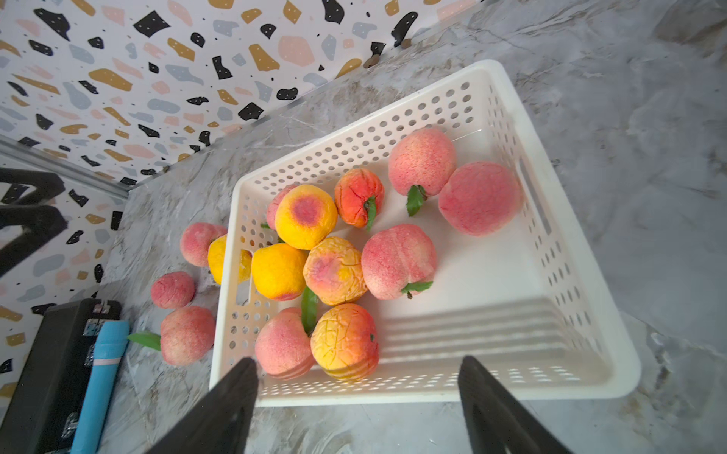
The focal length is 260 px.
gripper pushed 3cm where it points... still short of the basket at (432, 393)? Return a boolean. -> true
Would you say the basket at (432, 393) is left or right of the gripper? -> right
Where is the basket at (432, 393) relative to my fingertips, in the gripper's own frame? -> 5.1cm to the right, 9.0cm down and 4.9cm forward
